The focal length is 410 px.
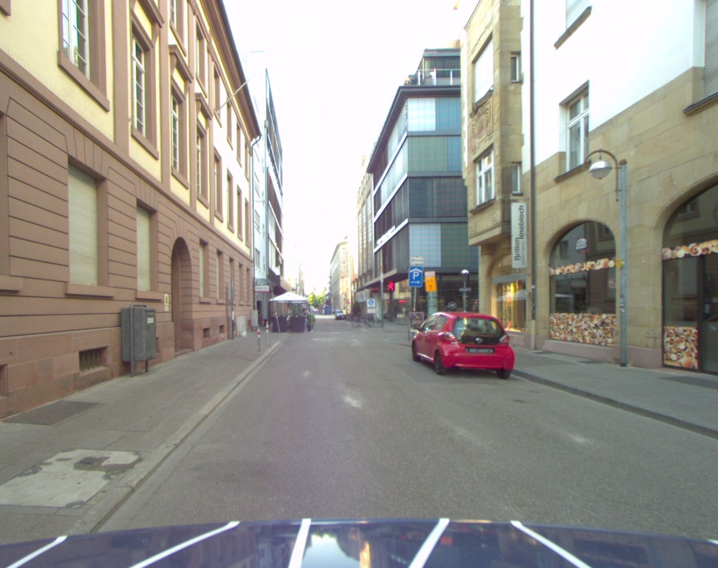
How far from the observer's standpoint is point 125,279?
836 cm

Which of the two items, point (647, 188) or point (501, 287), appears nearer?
point (647, 188)

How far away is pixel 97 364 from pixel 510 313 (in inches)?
567

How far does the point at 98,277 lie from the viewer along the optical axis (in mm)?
7461

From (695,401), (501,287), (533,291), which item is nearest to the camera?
(695,401)

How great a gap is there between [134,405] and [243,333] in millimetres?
14892

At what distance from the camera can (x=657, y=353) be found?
30.7 feet

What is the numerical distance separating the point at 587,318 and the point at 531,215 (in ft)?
13.0

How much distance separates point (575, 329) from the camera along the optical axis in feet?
40.3

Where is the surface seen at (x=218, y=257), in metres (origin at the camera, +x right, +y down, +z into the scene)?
(-6.55, -1.19, 18.21)

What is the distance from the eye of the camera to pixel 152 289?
10190 millimetres

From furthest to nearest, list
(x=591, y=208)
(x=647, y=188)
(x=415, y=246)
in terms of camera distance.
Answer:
(x=415, y=246) > (x=591, y=208) > (x=647, y=188)

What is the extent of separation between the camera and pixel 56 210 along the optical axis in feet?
20.0

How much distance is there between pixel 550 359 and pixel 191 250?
38.6 ft

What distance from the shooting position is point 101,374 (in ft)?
23.8

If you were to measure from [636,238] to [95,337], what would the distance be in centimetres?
1156

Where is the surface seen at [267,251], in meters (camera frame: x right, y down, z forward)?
(-8.46, -2.90, 36.30)

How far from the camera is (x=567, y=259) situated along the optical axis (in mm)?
13748

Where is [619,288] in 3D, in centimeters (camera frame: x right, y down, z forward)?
(596, 16, 1042)

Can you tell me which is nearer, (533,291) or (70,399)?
(70,399)

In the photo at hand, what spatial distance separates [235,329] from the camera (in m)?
20.6

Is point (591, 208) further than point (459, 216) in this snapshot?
No

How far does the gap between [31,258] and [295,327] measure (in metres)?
20.1
